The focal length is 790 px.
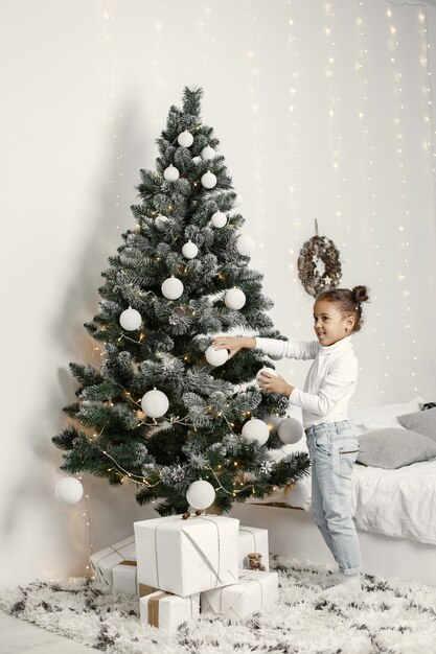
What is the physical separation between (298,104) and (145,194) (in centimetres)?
170

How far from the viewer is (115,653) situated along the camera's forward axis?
2314mm

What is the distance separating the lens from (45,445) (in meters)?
3.23

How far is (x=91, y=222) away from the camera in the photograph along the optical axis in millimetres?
3443

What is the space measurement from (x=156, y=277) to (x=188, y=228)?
8.8 inches

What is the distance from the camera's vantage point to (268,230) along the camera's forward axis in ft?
13.8

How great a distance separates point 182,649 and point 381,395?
279 cm

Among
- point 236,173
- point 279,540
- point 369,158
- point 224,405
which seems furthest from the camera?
point 369,158

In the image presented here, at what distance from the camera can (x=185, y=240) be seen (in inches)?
117

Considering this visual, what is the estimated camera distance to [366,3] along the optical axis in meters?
4.94

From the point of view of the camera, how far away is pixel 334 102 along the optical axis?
4.68 metres

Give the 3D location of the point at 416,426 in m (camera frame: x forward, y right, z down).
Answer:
(3.99, 1.01, 0.51)

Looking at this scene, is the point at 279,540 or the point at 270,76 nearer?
the point at 279,540

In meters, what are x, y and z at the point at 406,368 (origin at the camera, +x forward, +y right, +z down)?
(5.00, 1.20, 0.26)

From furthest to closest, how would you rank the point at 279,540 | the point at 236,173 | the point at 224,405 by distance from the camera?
1. the point at 236,173
2. the point at 279,540
3. the point at 224,405

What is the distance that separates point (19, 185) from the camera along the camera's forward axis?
3.20 metres

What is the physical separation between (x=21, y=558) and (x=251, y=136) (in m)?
2.38

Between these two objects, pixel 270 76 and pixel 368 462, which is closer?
pixel 368 462

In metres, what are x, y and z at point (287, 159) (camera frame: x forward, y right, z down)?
(4.34, 0.38, -0.93)

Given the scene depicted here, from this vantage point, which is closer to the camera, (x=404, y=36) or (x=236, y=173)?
(x=236, y=173)

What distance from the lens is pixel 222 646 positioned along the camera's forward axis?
2.32 metres

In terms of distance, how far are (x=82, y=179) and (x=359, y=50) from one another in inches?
91.9

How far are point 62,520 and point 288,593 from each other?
3.33ft
